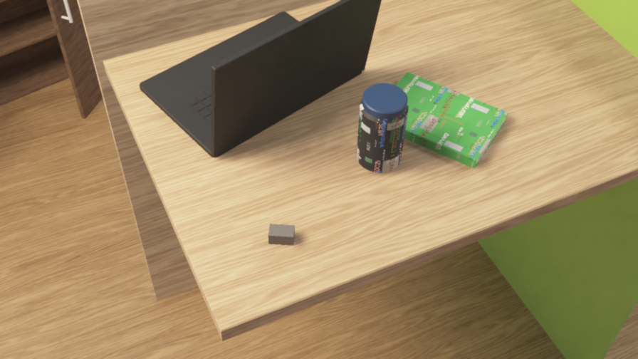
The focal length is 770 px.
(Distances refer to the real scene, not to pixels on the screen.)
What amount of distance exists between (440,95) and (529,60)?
22.4 cm

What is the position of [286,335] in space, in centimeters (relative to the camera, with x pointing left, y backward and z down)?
(8.8, -208.7, 42.4)

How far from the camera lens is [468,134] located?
1.291 metres

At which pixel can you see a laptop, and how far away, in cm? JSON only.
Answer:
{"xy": [264, 73], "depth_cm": 119.0}

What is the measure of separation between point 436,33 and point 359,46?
236mm

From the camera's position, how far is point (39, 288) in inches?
85.54

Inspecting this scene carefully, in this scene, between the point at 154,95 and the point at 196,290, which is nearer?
the point at 154,95

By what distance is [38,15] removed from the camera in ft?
8.821

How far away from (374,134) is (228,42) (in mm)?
419

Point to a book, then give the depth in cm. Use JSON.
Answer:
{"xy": [449, 120], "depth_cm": 131.4}

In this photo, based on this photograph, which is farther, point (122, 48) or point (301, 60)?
point (122, 48)

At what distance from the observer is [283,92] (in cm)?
127.2

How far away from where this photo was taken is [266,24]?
1.497 metres

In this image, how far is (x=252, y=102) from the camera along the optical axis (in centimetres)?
122.5

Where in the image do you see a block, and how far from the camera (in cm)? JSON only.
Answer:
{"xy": [281, 234], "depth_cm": 114.4}

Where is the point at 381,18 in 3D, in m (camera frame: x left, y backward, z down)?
(-0.125, -1.534, -0.322)

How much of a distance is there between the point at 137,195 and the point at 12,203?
0.763m

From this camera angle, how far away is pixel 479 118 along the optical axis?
4.325ft

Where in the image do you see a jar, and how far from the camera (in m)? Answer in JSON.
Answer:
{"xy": [382, 127], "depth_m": 1.174}

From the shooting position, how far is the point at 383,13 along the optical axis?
5.075 ft

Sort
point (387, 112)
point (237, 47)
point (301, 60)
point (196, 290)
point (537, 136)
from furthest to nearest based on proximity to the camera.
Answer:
point (196, 290) > point (237, 47) > point (537, 136) > point (301, 60) > point (387, 112)
